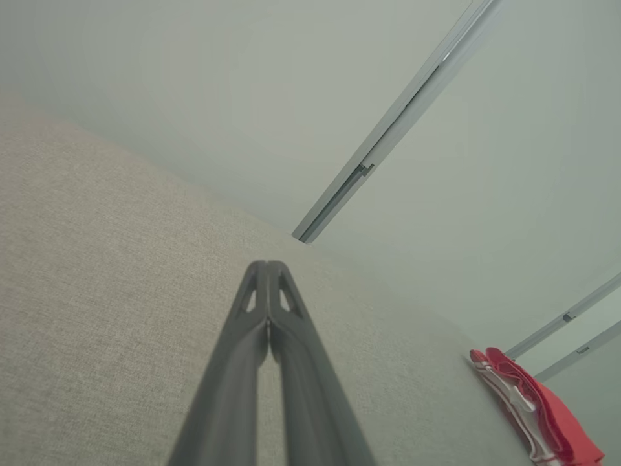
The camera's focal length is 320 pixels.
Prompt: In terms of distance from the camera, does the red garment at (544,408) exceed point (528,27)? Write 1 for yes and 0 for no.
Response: 0

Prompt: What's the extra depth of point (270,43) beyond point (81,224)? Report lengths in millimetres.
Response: 377 mm

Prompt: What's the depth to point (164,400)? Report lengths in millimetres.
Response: 184 mm

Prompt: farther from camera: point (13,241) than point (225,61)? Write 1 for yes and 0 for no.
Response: 0

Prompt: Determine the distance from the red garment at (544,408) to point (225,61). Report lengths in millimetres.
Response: 779 mm

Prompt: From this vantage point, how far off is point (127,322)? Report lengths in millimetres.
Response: 205 mm

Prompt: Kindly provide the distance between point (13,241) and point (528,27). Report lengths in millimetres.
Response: 946 mm

